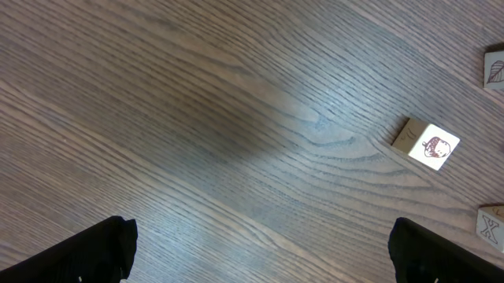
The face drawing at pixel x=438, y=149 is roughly 2.0 centimeters across.
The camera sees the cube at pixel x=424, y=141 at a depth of 20.6 centimeters.
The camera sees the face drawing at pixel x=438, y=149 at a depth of 20.7 centimeters.
